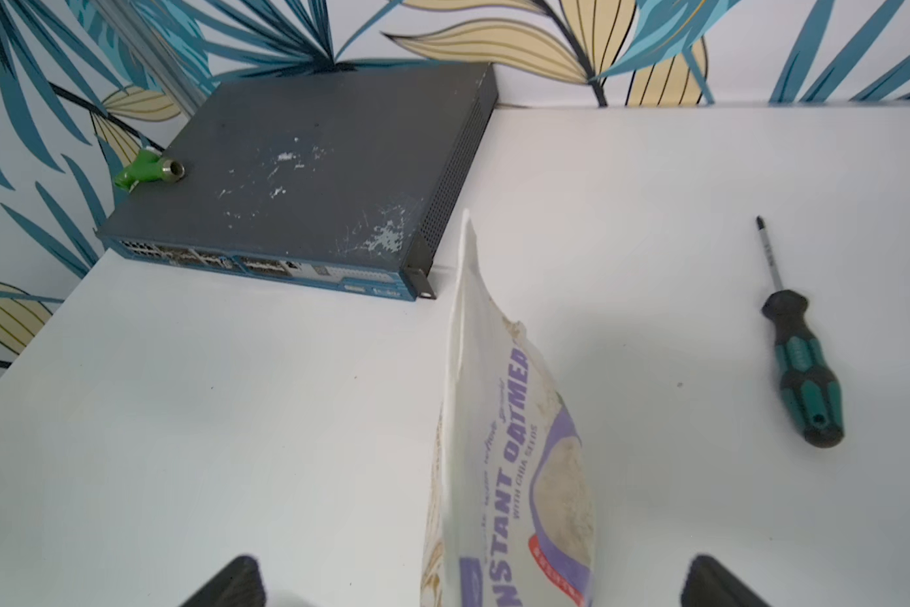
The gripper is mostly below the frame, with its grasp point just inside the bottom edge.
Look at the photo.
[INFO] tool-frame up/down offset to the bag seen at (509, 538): 38 millimetres down.
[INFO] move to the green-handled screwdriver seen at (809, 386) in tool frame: 205 millimetres right, 62 millimetres down, 164 millimetres forward.
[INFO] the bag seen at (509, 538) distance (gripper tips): 57 millimetres.
